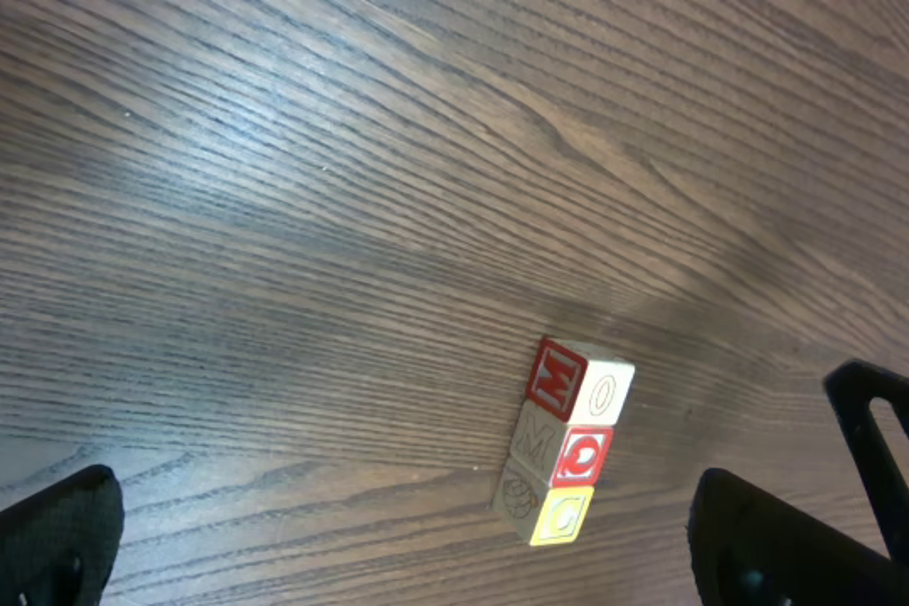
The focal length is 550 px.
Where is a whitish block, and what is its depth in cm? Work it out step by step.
Pixel: (558, 448)
Endpoints: (514, 434), (602, 465)
Apparent size = √((602 - 514)² + (465 - 434)²) = 93 px
Real size ≈ 4.1 cm
Distance = focal length · real size / apparent size = 550 · 4.1 / 93 = 24.2 cm
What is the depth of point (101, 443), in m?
0.181
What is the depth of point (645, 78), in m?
0.237
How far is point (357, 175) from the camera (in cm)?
19.3
